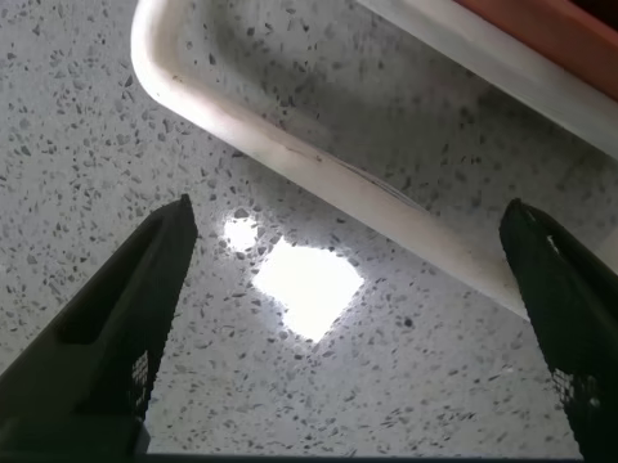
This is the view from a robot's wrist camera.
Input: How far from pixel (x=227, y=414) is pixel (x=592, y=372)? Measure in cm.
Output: 15.8 centimetres
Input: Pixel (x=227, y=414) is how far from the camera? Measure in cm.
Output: 19.2 centimetres
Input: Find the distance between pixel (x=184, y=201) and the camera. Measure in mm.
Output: 119 millimetres
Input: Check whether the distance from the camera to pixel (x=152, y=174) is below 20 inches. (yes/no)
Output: yes
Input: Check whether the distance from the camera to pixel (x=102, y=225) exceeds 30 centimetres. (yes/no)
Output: no
